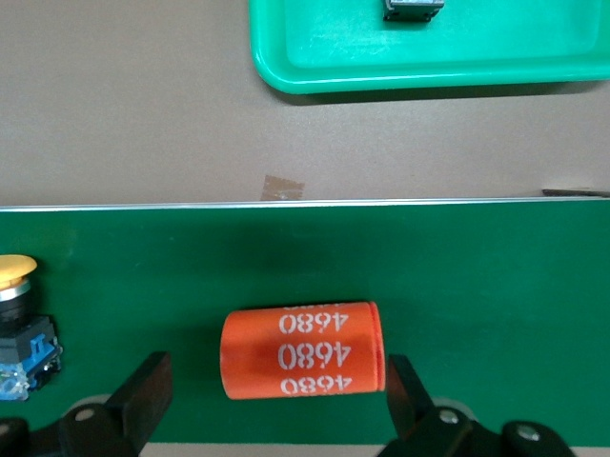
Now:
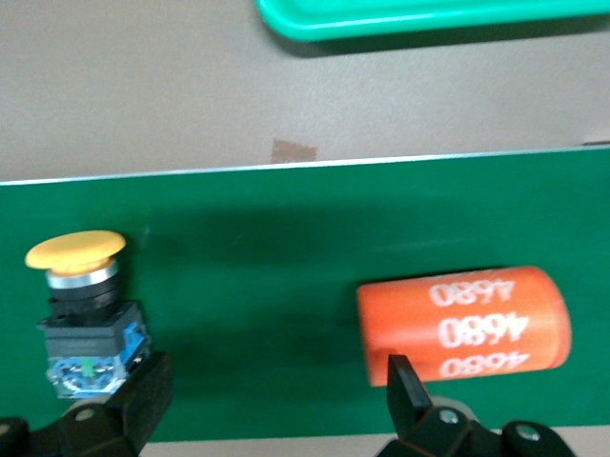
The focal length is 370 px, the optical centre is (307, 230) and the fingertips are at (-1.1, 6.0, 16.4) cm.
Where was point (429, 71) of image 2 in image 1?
[407, 122]
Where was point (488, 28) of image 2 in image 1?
[462, 87]
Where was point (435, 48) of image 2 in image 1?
[413, 101]
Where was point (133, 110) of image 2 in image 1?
[143, 144]
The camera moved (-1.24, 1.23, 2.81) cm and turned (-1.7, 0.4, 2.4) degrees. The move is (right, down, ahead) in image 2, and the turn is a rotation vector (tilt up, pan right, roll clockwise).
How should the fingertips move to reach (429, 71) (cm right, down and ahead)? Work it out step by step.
In image 1: (407, 122)
Lens distortion: small
Without the rotation = (407, 122) rotated by (1.7, -0.4, -2.4) degrees = (400, 106)
Shift in y = 106 - 71 = 35 px
Pixels from centre = 106 - 230 = -124 px
Depth = (focal length * move down - pixels from centre * move ahead) / shift = (370 * 1.23 - (-124) * 2.81) / 35 = (455.1 - (-348.44)) / 35 = 803.54 / 35 = 23.0 cm
Right of the camera = (x - centre x) * depth / focal length = (429 - 307) * 23.0 / 370 = 7.6 cm
Down from the camera = (y - centre y) * depth / focal length = (71 - 230) * 23.0 / 370 = -9.9 cm
From the fingertips = (right, down, depth) - fingertips = (7.6, -9.9, 23.0) - (-1.1, 6.0, 16.4) = (8.7, -15.9, 6.6) cm
Would closing now pinch that exact spot? no
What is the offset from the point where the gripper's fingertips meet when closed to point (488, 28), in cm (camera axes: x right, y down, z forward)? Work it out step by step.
In image 1: (462, 87)
Lens distortion: small
Without the rotation = (462, 87) rotated by (1.7, -0.4, -2.4) degrees = (454, 68)
Shift in y = 68 - 28 = 40 px
Pixels from centre = 68 - 230 = -162 px
Depth = (focal length * move down - pixels from centre * move ahead) / shift = (370 * 1.23 - (-162) * 2.81) / 40 = (455.1 - (-455.22)) / 40 = 910.32 / 40 = 22.8 cm
Right of the camera: about 11.3 cm
Down from the camera: about -12.6 cm
From the fingertips = (right, down, depth) - fingertips = (11.3, -12.6, 22.8) - (-1.1, 6.0, 16.4) = (12.4, -18.6, 6.4) cm
Would closing now pinch that exact spot? no
